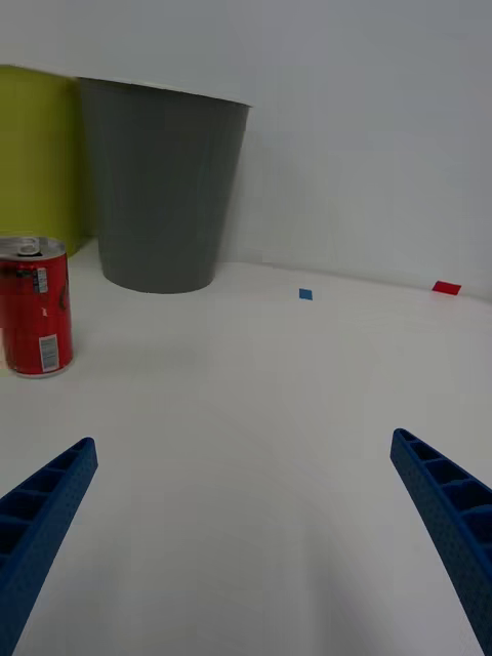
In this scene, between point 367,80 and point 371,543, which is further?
point 367,80

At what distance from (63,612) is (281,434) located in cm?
17.9

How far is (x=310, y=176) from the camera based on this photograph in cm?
60.6

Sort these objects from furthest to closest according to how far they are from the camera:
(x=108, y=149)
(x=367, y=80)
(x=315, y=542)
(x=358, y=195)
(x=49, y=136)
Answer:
(x=358, y=195), (x=367, y=80), (x=49, y=136), (x=108, y=149), (x=315, y=542)

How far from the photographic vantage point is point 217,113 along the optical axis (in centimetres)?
41.8

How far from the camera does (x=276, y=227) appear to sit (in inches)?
25.55

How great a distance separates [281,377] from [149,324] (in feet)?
0.513

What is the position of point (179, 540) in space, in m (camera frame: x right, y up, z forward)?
(-0.034, -0.116, 0.221)

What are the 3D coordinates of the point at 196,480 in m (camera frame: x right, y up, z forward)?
(-0.029, -0.096, 0.260)

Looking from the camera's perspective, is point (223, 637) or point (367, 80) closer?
point (223, 637)

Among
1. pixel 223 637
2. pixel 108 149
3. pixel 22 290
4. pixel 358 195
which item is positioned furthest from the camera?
pixel 358 195

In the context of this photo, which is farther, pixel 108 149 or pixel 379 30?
pixel 379 30

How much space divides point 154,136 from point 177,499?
1.146 ft

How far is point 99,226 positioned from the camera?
49.4cm

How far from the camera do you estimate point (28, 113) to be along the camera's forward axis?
0.440 metres

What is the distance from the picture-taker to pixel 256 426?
12.40 inches

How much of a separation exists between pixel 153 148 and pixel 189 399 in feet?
0.873

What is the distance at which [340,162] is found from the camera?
1.946 feet

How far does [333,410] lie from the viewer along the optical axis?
0.347 meters

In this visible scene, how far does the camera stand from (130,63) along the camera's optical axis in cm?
54.7

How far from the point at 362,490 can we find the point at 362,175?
0.483 meters

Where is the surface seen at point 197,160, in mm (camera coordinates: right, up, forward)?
(-48, 186, 437)
